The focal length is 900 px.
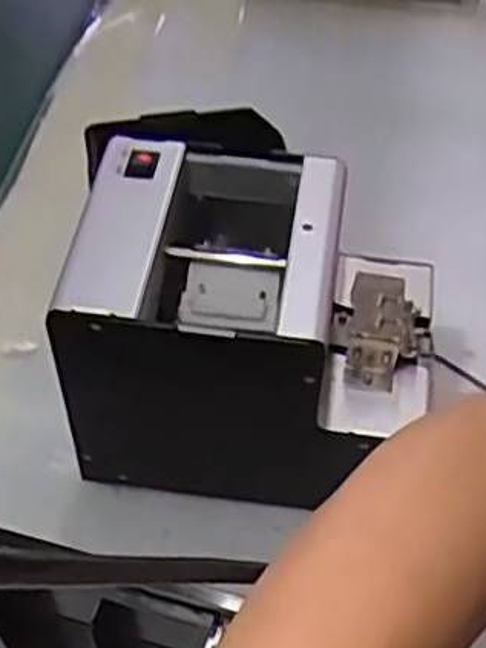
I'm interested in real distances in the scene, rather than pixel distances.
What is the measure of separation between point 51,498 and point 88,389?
0.354 feet

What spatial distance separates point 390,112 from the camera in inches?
31.10

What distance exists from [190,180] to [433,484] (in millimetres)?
259

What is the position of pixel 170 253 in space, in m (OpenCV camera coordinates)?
(-0.035, -0.034, 0.442)

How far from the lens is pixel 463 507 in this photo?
256 mm

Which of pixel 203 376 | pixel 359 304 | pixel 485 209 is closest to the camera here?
pixel 203 376

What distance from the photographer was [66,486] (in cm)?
50.6

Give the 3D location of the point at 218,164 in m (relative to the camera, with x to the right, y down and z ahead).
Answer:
(-0.013, -0.080, 0.468)

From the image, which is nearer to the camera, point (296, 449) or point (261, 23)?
point (296, 449)

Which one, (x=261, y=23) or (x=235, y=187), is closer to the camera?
(x=235, y=187)

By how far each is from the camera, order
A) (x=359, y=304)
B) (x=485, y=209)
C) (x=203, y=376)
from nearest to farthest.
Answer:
(x=203, y=376) < (x=359, y=304) < (x=485, y=209)

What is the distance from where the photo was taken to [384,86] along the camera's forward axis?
77.5cm

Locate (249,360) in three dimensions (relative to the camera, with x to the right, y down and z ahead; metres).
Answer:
(0.003, 0.017, 0.398)

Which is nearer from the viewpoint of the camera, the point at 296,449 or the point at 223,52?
the point at 296,449

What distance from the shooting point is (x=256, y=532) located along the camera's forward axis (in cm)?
48.4

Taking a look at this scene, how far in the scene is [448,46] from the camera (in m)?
0.769

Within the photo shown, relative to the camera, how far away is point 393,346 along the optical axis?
0.447 m

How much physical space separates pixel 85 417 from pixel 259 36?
45.8 centimetres

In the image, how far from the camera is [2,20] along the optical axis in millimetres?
1633

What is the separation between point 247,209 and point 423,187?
342 millimetres

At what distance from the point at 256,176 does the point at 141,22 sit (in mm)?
396

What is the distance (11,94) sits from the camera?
5.705 ft

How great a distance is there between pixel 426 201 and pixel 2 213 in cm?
36.0
